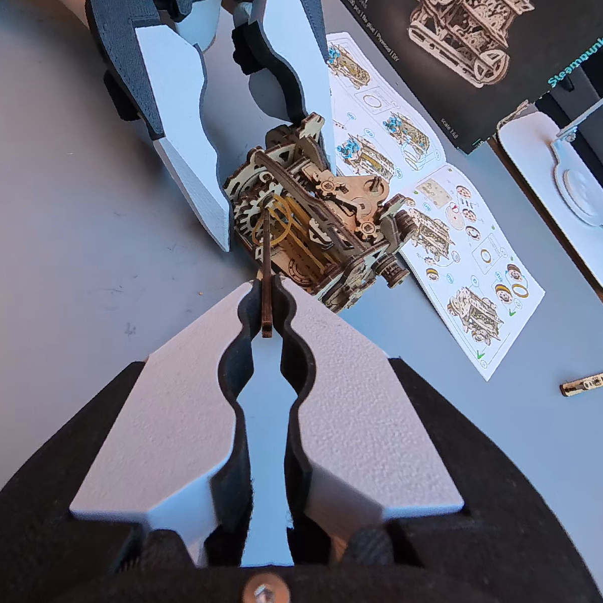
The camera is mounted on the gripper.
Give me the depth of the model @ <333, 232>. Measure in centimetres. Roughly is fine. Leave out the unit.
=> 19
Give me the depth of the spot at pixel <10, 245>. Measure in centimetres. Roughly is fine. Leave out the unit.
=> 17
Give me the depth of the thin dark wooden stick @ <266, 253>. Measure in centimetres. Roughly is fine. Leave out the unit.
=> 16
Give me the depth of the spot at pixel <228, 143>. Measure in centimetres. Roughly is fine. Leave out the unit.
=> 27
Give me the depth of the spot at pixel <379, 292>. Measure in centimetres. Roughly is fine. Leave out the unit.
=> 28
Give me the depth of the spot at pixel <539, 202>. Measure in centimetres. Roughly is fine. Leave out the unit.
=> 46
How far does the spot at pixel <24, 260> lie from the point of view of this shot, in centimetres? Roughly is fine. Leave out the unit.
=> 17
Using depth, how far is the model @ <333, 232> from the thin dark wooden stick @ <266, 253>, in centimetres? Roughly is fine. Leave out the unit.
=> 4
